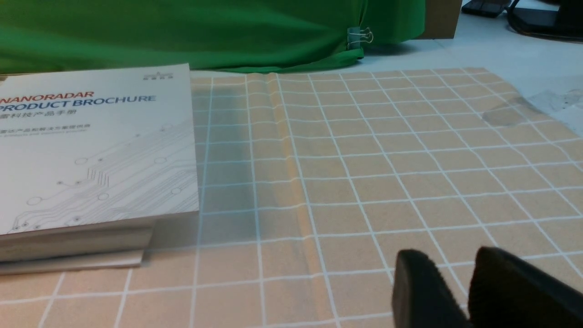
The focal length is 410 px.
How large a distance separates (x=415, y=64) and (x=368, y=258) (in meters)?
0.399

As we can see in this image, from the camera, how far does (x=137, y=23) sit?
0.542m

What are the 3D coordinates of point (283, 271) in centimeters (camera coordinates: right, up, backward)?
(-1.2, -7.1, -29.1)

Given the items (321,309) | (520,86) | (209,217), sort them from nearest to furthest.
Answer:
(321,309) → (209,217) → (520,86)

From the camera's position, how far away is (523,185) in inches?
14.47

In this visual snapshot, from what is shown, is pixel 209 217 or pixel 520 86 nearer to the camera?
pixel 209 217

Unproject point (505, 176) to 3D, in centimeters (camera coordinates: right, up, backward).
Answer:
(18.8, -0.5, -38.0)

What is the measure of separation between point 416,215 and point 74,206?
0.840 feet

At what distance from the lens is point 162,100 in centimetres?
41.3

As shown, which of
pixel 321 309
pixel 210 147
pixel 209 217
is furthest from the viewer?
pixel 210 147

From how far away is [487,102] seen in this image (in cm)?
50.3

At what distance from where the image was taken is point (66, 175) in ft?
1.026

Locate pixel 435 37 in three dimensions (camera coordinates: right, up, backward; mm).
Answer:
(224, 222, -687)

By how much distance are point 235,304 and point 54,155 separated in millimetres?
197

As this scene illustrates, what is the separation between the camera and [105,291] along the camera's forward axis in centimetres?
28.0

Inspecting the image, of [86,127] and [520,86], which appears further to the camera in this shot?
[520,86]

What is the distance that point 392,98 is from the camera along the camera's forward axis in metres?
0.517

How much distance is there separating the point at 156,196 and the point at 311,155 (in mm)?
169

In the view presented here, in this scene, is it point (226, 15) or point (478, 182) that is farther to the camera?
point (226, 15)

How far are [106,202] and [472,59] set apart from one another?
547 millimetres

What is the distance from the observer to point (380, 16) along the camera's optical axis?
582mm

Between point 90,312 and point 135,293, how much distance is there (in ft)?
0.092

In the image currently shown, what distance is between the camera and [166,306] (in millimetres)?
269
